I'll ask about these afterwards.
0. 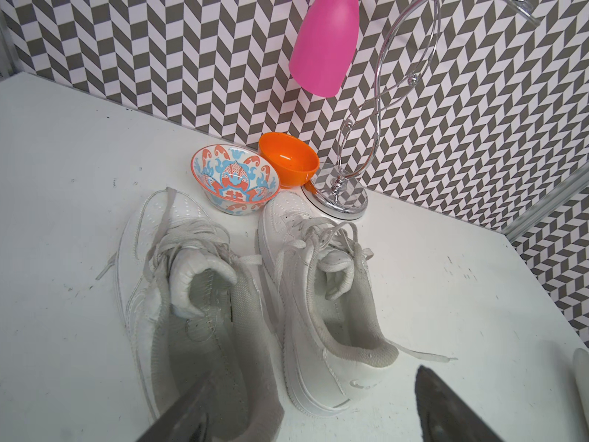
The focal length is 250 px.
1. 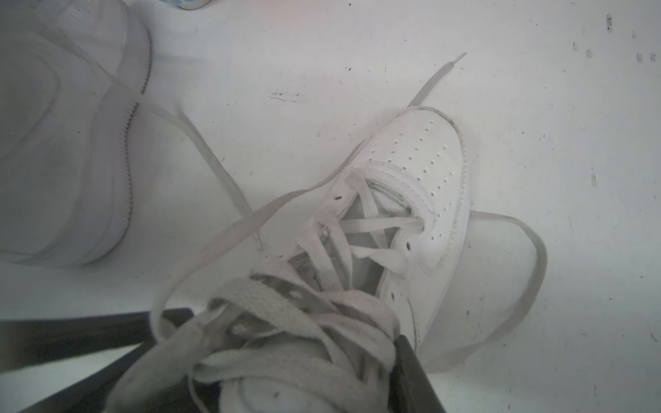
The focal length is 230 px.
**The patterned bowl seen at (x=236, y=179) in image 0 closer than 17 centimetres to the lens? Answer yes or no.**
no

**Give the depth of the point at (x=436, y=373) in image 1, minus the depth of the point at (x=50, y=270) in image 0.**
-10.2 centimetres

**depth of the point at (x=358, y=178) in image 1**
around 13.3 centimetres

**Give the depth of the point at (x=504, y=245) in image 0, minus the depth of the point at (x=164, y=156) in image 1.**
46.6 centimetres

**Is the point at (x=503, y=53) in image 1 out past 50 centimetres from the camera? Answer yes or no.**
no

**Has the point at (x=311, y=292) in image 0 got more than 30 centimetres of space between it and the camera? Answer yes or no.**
no

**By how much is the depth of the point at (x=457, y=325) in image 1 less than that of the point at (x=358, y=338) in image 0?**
7.6 centimetres

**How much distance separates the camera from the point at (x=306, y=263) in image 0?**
around 21.6 centimetres

